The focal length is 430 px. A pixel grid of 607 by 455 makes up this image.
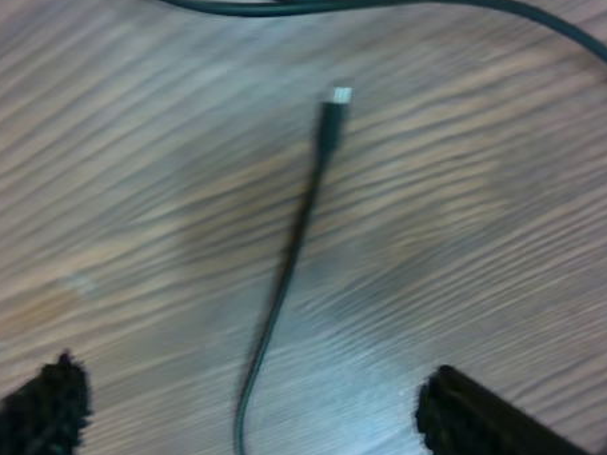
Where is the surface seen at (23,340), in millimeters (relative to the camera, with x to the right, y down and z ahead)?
(-145, 59, 211)

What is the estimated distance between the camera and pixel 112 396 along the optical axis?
222mm

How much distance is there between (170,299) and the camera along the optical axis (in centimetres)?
21.3

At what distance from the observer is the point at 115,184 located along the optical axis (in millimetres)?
199

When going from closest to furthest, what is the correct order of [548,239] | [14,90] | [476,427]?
[476,427] → [14,90] → [548,239]

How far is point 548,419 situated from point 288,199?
0.615 feet

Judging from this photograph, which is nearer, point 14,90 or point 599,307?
point 14,90

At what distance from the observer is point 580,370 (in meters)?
0.241

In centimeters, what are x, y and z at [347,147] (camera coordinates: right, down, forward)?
(2.0, -3.7, 20.5)

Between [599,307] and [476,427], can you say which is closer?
[476,427]

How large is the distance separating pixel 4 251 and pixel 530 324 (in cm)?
26.8

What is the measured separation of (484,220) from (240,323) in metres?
0.131

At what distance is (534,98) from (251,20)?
133mm

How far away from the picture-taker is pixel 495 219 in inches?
8.60

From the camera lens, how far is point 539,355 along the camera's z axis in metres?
0.237

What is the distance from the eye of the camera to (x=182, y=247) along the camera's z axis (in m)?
0.208

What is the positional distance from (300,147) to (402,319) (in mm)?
101

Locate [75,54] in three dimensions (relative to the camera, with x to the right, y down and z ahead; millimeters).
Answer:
(-102, -78, 185)

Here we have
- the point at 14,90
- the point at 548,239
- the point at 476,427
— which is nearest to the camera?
the point at 476,427

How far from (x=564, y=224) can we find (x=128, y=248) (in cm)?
21.4

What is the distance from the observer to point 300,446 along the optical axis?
0.779 ft

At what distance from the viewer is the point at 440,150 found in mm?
209

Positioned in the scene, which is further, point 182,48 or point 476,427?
point 182,48
